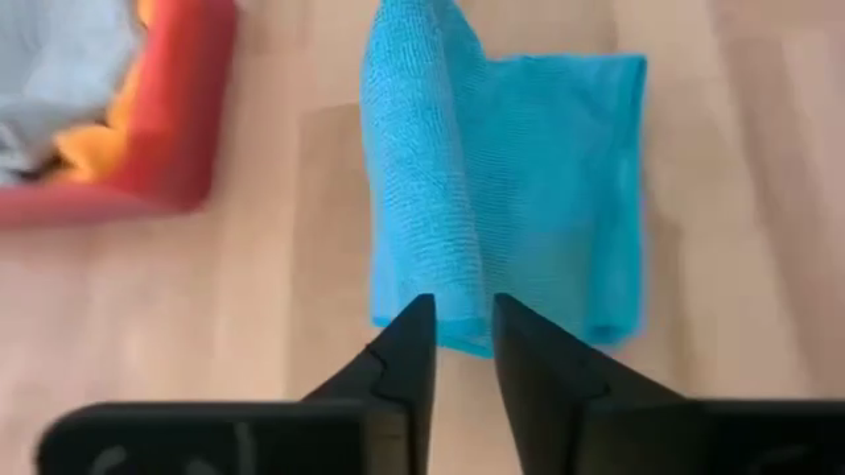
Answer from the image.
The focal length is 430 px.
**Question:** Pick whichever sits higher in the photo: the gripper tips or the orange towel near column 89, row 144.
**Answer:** the orange towel near column 89, row 144

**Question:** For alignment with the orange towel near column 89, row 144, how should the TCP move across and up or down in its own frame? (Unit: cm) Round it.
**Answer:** 17 centimeters to the left and 3 centimeters up

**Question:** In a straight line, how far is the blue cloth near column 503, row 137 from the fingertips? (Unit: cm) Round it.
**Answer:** around 11 centimeters

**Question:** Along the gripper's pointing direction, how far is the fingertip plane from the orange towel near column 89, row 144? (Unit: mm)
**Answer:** around 106 millimeters

